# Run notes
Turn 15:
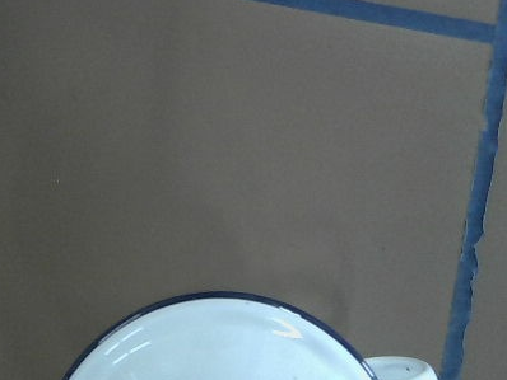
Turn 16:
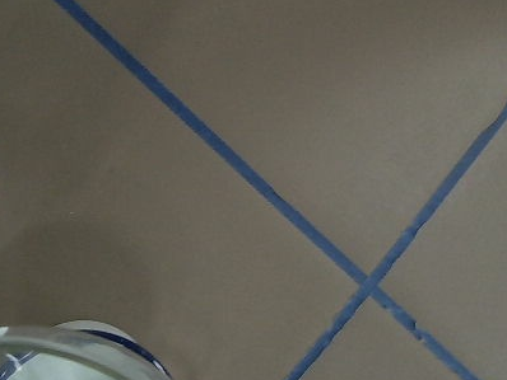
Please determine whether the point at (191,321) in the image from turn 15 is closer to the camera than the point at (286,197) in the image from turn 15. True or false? True
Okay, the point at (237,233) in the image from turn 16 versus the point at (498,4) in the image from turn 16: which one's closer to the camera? The point at (237,233) in the image from turn 16
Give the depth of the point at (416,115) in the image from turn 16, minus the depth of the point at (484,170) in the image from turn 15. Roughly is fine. 18 cm
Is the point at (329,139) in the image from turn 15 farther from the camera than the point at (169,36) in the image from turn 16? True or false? False
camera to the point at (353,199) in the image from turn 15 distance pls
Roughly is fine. Around 29 cm
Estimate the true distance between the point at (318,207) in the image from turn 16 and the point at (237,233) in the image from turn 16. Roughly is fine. Around 6 cm
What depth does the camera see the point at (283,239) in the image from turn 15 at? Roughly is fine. Around 28 cm
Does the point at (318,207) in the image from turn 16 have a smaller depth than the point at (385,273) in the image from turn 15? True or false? False
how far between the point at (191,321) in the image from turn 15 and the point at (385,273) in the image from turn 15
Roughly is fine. Around 14 cm
